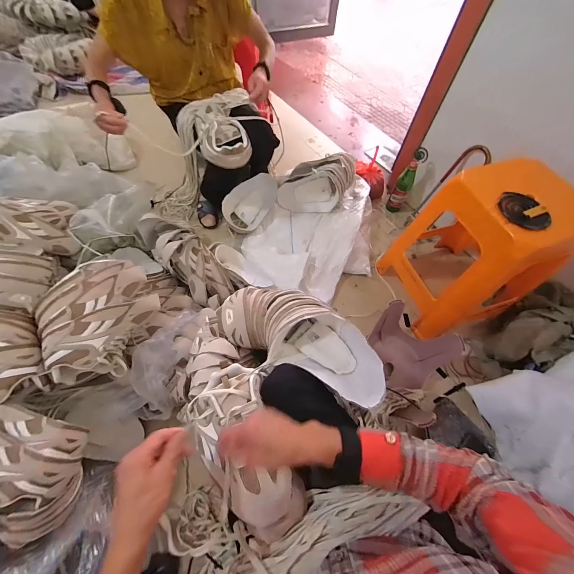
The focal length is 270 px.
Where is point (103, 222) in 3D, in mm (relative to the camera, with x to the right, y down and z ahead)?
(-640, -226, 938)

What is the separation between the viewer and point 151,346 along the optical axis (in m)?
0.712

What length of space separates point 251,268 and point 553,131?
1.272 m

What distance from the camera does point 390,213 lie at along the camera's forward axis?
1.340m

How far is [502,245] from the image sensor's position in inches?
25.59

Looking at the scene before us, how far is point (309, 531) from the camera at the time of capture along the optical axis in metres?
0.390

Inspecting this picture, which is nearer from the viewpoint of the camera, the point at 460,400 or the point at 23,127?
the point at 460,400

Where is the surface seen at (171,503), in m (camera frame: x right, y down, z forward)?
(-0.328, 0.618, 0.763)

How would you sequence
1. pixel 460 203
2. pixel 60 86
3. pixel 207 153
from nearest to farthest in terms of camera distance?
pixel 460 203
pixel 207 153
pixel 60 86

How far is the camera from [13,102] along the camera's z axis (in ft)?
5.330

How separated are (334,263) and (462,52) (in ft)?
2.679

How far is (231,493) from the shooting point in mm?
402

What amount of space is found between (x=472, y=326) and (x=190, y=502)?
3.707ft

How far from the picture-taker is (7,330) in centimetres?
57.0

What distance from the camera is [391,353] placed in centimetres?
97.6

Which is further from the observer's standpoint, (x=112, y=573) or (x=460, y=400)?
(x=460, y=400)

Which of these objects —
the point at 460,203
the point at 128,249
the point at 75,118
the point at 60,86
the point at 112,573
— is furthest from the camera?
the point at 60,86

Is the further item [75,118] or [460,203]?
[75,118]

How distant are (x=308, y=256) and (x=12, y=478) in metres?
0.933

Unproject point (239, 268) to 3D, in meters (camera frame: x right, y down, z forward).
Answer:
(-0.188, -0.074, 1.069)

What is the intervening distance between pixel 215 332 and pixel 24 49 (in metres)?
2.580

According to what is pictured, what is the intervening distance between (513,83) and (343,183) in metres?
0.904

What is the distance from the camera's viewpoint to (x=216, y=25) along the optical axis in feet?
2.964
